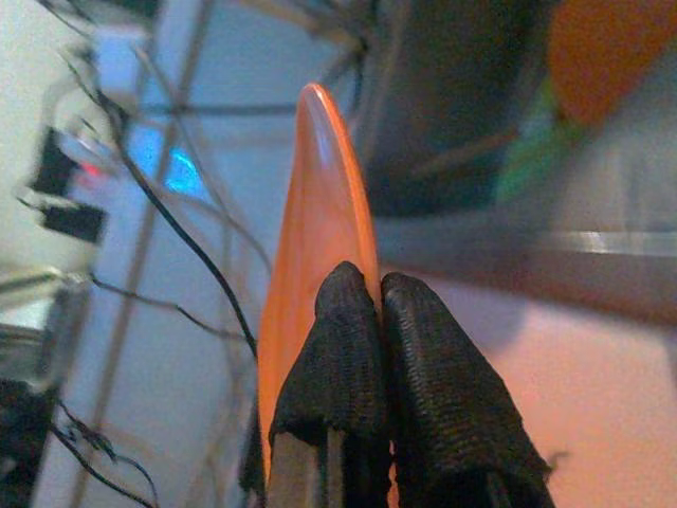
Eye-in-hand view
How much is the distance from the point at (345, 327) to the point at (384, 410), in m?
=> Roughly 0.015 meters.
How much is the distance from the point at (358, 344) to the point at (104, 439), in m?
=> Roughly 0.546 meters.
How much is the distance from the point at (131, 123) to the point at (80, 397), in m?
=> Roughly 0.309 meters.
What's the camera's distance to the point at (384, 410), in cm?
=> Around 6.2 centimeters.
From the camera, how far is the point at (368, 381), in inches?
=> 2.5 inches, roughly.
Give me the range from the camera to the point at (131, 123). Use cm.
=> Estimated at 46.0 centimeters.
